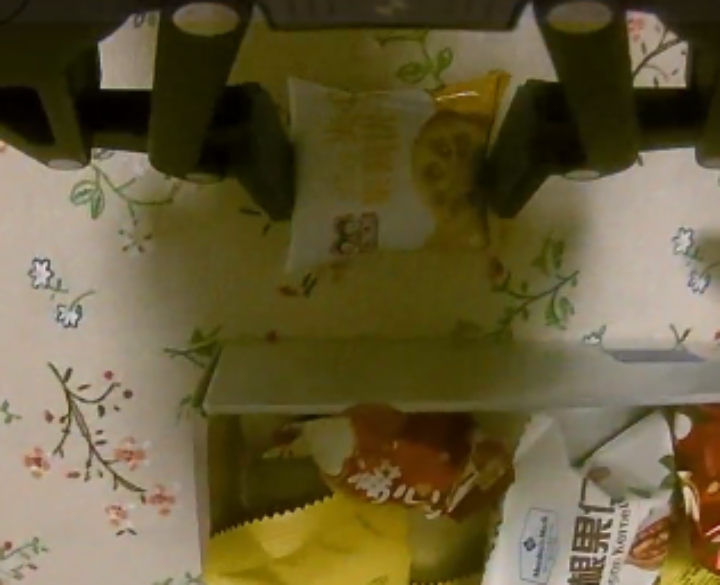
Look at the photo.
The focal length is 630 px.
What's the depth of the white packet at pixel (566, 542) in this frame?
about 15 cm
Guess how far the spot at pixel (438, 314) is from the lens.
about 18 cm
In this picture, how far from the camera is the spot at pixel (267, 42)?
about 16 cm
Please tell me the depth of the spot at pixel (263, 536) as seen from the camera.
about 15 cm
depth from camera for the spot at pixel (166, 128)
about 8 cm
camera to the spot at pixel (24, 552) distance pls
about 19 cm
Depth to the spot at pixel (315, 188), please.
about 13 cm
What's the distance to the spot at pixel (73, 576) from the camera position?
about 20 cm
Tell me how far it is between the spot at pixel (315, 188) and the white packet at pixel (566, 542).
about 11 cm
